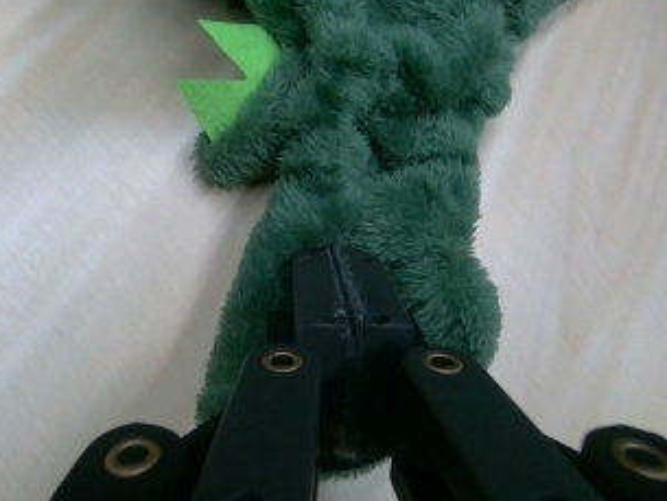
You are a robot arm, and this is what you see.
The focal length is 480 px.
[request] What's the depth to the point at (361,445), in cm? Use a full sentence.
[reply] The distance from the camera to the point at (361,445) is 7.8 cm.
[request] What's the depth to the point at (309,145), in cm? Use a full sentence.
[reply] The distance from the camera to the point at (309,145) is 9.5 cm.
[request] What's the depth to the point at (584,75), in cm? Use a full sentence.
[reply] The distance from the camera to the point at (584,75) is 17.0 cm.
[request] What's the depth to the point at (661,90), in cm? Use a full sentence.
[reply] The distance from the camera to the point at (661,90) is 18.0 cm.
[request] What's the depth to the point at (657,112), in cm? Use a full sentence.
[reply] The distance from the camera to the point at (657,112) is 17.6 cm.
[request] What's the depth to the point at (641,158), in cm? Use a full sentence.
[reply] The distance from the camera to the point at (641,158) is 16.6 cm.
